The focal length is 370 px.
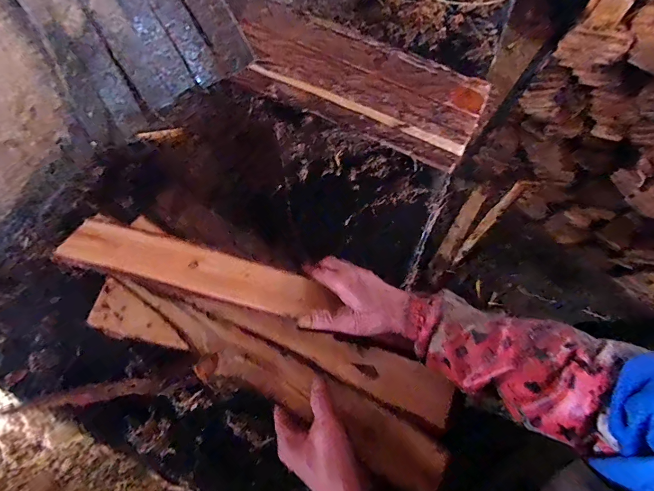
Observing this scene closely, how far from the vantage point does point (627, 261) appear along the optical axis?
1.229 metres

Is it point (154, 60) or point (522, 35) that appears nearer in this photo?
point (154, 60)

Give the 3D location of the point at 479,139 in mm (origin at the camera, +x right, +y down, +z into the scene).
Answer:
(530, -370, 1279)

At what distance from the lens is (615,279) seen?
1.278 m

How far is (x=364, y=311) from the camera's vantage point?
16.33 inches

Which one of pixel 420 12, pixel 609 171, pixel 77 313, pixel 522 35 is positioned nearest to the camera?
pixel 77 313

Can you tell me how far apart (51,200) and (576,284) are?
1591 mm

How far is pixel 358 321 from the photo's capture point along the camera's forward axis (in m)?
0.415

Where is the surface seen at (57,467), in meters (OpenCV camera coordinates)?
(-0.815, 0.670, 1.111)

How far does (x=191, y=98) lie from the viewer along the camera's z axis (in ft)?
1.976

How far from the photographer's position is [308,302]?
17.55 inches

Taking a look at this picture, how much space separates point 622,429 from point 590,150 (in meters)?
1.044

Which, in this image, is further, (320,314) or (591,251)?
(591,251)

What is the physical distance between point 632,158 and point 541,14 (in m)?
1.122

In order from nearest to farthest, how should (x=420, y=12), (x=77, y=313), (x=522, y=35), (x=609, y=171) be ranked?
(x=77, y=313)
(x=420, y=12)
(x=609, y=171)
(x=522, y=35)

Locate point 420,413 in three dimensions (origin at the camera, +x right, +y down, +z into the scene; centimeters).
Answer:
(10.5, 19.0, 41.5)

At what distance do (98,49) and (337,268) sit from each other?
1.416 feet

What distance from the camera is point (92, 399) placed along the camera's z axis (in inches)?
17.62

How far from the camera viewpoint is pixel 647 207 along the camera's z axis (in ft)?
3.598

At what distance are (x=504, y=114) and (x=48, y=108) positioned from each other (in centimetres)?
118.6

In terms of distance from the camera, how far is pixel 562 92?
1020mm

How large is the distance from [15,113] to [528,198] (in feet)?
4.614

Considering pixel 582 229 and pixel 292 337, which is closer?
pixel 292 337
